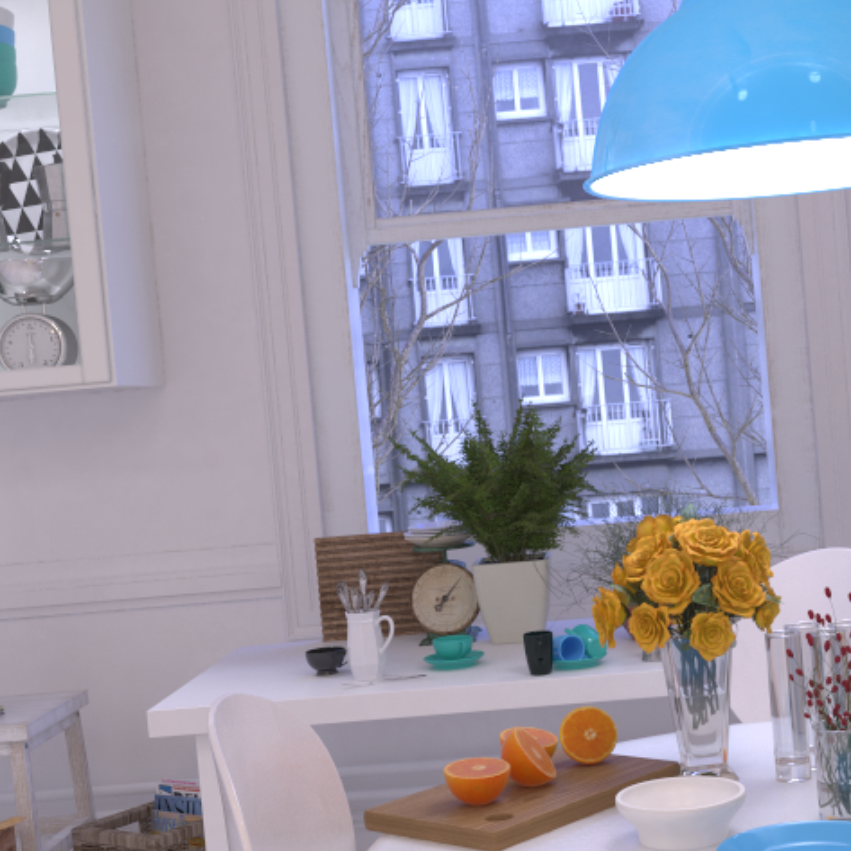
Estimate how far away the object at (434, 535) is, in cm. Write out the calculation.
Edge pixels: (404, 538), (470, 534)
Actual size ≈ 14.7 cm
Size in the image = √((470 - 404)² + (538 - 534)²) = 66 px
Focal length ≈ 1600 px
Distance = focal length · actual size / size in the image = 1600 · 14.7 / 66 = 356.4 cm
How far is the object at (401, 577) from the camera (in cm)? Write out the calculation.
Edge pixels: (316, 558), (445, 558)
Actual size ≈ 29.5 cm
Size in the image = 445 - 316 = 129 px
Distance = focal length · actual size / size in the image = 1600 · 29.5 / 129 = 365.9 cm
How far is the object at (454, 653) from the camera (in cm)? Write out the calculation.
Edge pixels: (424, 658), (483, 653)
Actual size ≈ 11.5 cm
Size in the image = √((483 - 424)² + (658 - 653)²) = 59 px
Distance = focal length · actual size / size in the image = 1600 · 11.5 / 59 = 311.9 cm
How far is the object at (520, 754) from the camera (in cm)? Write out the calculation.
Edge pixels: (446, 779), (615, 729)
Actual size ≈ 22.4 cm
Size in the image = √((615 - 446)² + (779 - 729)²) = 176 px
Distance = focal length · actual size / size in the image = 1600 · 22.4 / 176 = 203.6 cm
